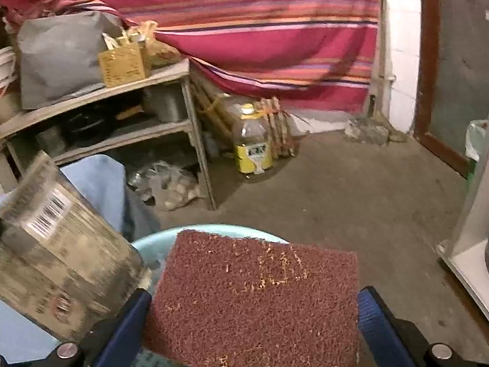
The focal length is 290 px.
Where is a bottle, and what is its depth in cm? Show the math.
Pixel: (252, 147)
Endpoints: (246, 104), (256, 176)
Apparent span = √((256 - 246)² + (176 - 104)²) = 73 px
True span ≈ 31.5 cm
Distance = focal length · true span / apparent span = 290 · 31.5 / 73 = 125.1 cm
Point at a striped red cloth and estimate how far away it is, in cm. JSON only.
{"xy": [271, 2], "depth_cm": 103.5}
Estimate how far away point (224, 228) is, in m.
0.290
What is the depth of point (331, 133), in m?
1.579
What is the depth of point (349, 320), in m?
0.103
